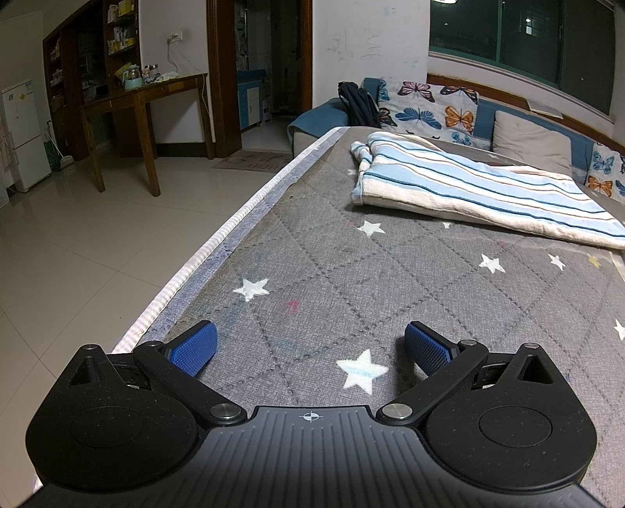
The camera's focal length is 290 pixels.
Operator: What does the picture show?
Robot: A black gripper with blue finger pads faces a quilted cover with folded cloth on it, in a room with a couch, a wooden table and a doorway.
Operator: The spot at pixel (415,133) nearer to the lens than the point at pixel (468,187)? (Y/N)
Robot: N
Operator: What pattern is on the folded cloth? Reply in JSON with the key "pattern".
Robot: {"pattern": "stripes"}
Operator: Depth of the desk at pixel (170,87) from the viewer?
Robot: Maybe 161 cm.
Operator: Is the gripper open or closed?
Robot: The gripper is open.
